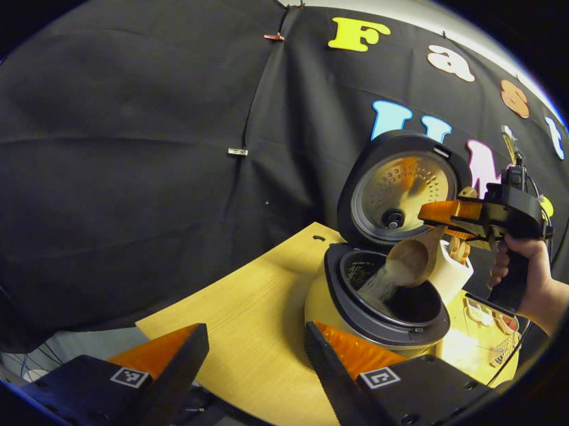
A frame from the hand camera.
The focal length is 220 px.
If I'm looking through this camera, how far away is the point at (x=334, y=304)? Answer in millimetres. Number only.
256
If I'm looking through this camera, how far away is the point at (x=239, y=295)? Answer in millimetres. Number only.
403
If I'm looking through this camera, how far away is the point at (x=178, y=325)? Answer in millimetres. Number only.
281
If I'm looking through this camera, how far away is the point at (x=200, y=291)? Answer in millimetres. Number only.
379
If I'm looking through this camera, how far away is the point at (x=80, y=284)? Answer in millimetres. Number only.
443
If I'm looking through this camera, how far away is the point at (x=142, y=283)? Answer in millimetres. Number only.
687
